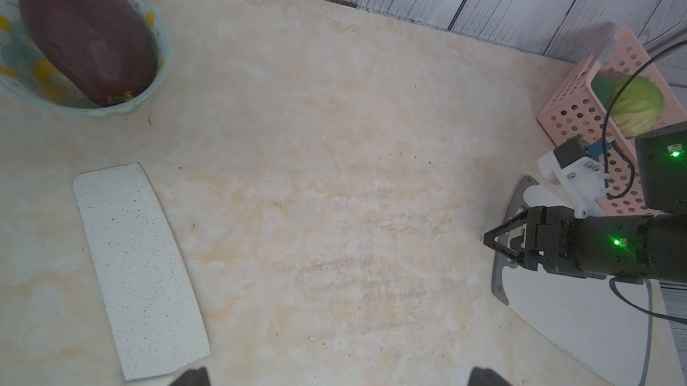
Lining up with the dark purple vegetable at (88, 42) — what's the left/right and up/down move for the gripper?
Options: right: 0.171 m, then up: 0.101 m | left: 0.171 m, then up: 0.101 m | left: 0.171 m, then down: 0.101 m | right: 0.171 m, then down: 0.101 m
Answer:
left: 0.171 m, then up: 0.101 m
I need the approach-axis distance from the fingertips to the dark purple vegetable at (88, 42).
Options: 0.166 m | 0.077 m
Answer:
0.166 m
